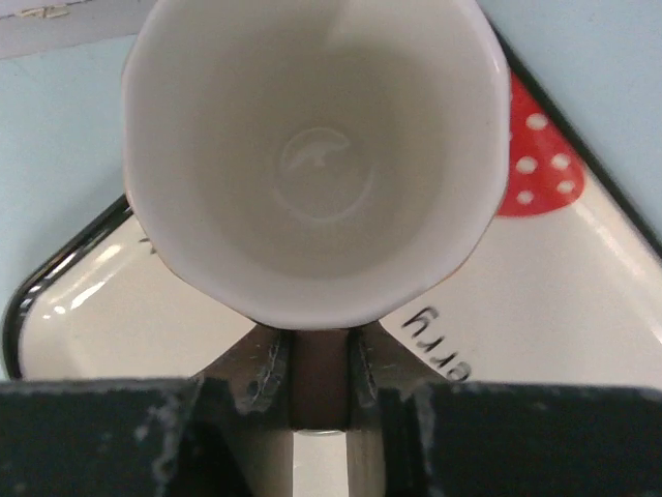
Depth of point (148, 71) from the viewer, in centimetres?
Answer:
Depth: 9.6 cm.
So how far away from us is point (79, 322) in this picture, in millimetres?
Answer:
About 204 mm from the camera.
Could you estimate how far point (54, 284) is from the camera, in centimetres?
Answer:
I'd estimate 19.9 cm.
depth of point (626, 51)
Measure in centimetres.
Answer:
Approximately 20.7 cm.
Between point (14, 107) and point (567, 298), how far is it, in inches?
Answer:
It comes to 10.8 in.
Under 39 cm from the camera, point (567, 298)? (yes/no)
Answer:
Yes
